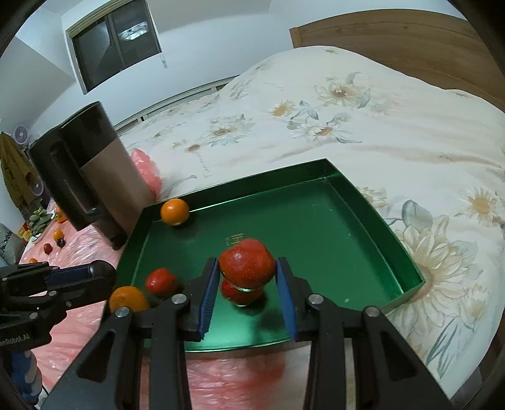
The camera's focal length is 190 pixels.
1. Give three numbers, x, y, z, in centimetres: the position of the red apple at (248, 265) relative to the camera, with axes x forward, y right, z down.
(10.4, 0.1, 3.0)
